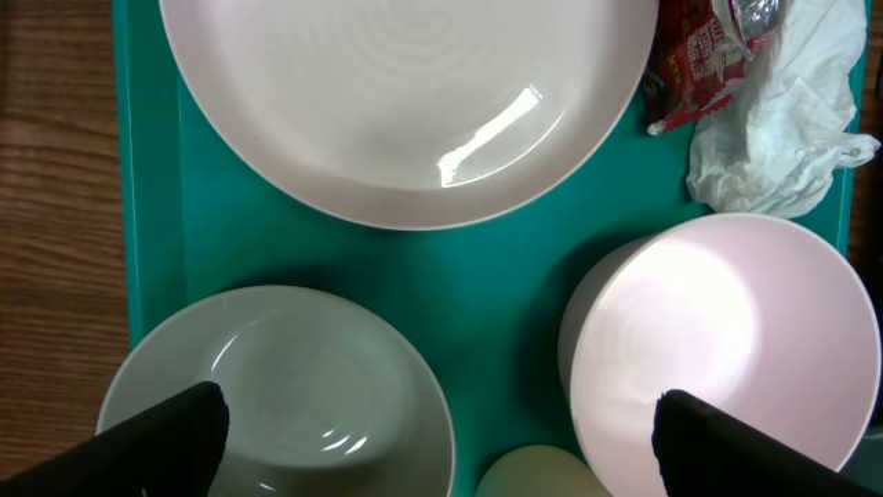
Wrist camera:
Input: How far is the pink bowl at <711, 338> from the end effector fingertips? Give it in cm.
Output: 16.8 cm.
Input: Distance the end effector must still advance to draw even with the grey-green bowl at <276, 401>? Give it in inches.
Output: 2.9 in.
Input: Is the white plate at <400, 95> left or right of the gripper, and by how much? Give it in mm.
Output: Left: 17 mm.
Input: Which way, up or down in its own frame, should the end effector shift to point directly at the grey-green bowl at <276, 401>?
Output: Down.
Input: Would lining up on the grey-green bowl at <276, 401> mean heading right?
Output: Nope.
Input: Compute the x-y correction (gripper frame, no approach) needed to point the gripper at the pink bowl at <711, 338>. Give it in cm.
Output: Right: 12.5 cm; down: 5.6 cm.
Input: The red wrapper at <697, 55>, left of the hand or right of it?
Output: Right.
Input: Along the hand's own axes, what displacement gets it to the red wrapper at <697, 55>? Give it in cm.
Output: Right: 9.1 cm; up: 6.5 cm; forward: 10.1 cm.
